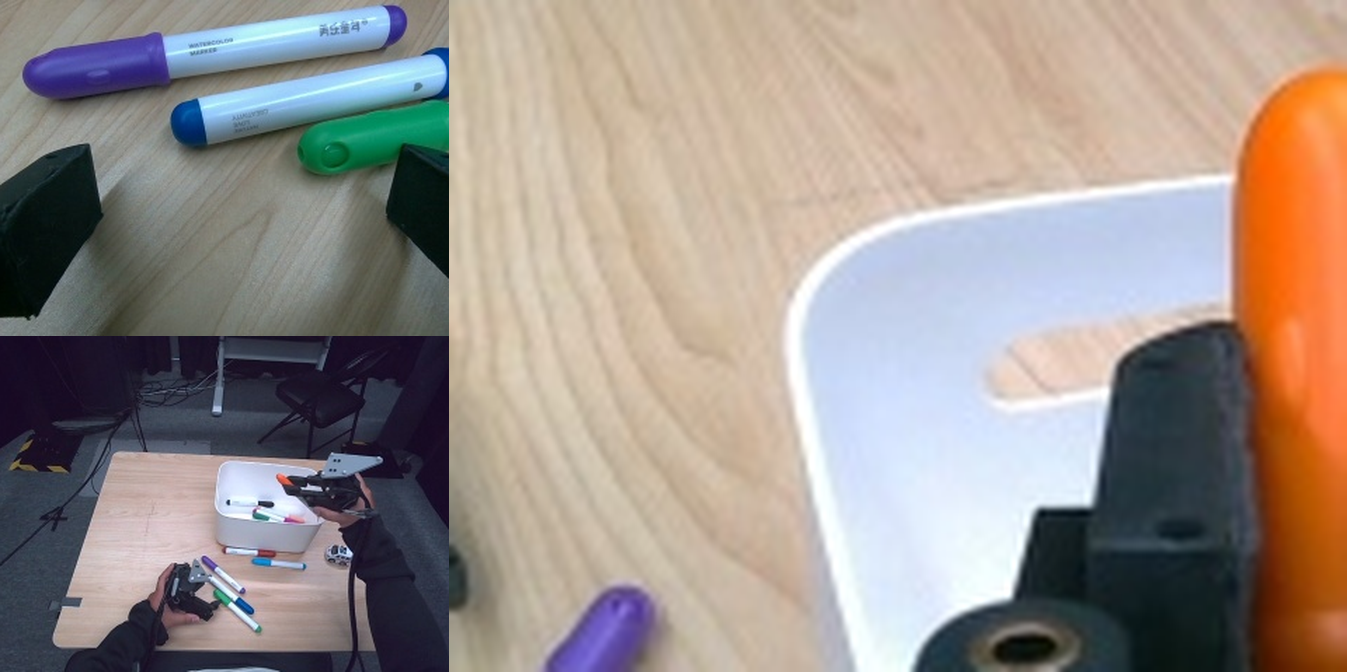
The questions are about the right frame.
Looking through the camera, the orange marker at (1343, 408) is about 9.7cm away.
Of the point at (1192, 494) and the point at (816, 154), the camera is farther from the point at (816, 154).
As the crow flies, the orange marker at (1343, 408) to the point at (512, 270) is 39.5cm.
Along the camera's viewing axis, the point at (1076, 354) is 44.3cm out.
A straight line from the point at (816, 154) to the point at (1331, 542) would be 42.9cm long.
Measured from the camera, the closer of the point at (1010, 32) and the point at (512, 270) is the point at (512, 270).
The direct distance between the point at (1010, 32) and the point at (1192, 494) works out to 51.5cm.
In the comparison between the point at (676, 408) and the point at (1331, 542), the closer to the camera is the point at (1331, 542).
